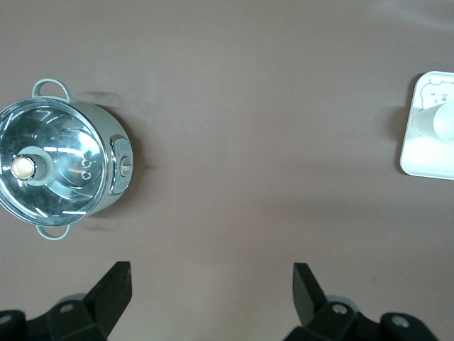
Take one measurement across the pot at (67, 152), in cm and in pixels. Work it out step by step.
True span ≈ 24.4 cm
Opposite edges: (12, 104), (98, 210)
Span in the image = √((98 − 12)² + (210 − 104)²) = 136 px
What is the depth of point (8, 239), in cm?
68.2
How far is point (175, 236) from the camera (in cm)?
66.0
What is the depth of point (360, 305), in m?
0.661
